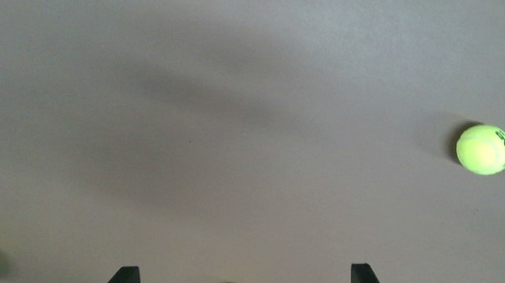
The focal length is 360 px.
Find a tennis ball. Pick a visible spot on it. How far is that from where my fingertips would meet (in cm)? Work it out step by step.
Where the fingertips would meet: pixel (246, 269), depth ≈ 16.4 cm
Tennis ball: pixel (484, 147), depth ≈ 45.1 cm
Forward = object depth − fingertip depth = 45.1 − 16.4 = 28.7 cm
Right of the fingertips ≈ 28.3 cm
Down from the fingertips ≈ -5.0 cm
Straight-line distance = √(forward² + right² + down²) = √(28.7² + 28.3² + (-5.0)²) = 40.6 cm
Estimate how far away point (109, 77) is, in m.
0.52
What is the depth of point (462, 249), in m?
0.56
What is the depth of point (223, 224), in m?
0.57
